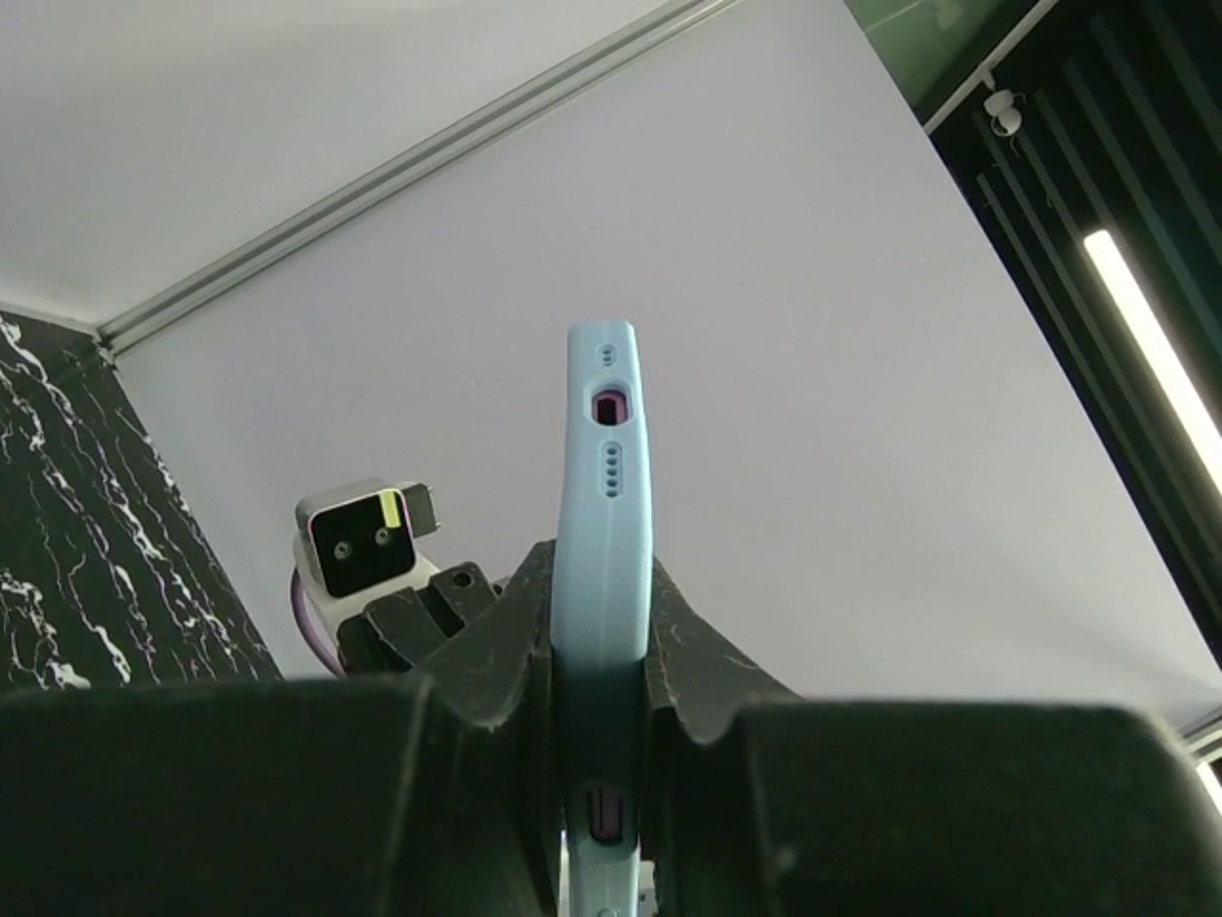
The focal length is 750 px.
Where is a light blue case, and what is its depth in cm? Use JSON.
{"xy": [604, 539], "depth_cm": 9.7}
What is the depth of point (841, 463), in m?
0.859
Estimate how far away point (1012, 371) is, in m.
0.849
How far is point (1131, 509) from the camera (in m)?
0.851
